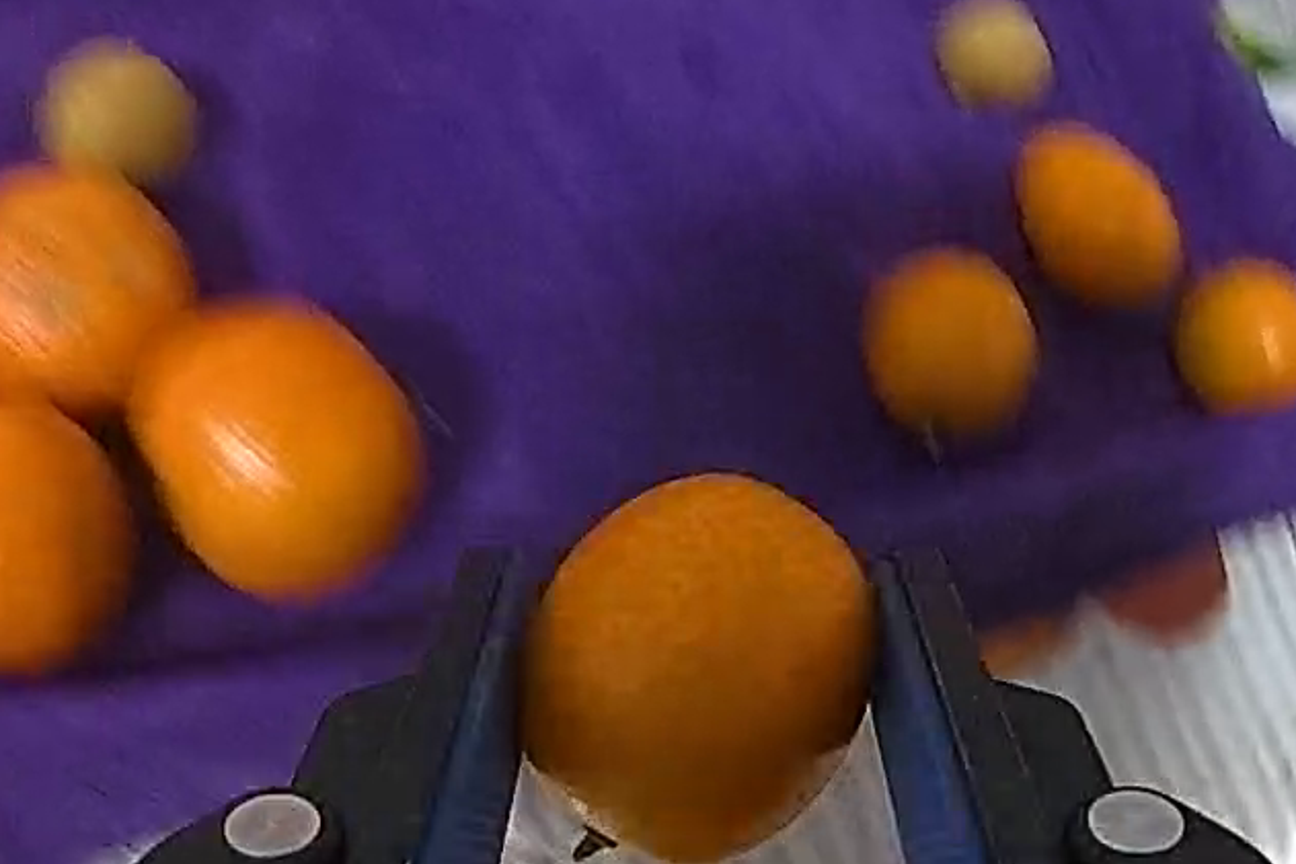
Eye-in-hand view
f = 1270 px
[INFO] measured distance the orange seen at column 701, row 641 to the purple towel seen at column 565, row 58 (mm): 190
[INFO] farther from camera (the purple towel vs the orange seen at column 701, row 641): purple towel
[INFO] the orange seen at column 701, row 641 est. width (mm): 30
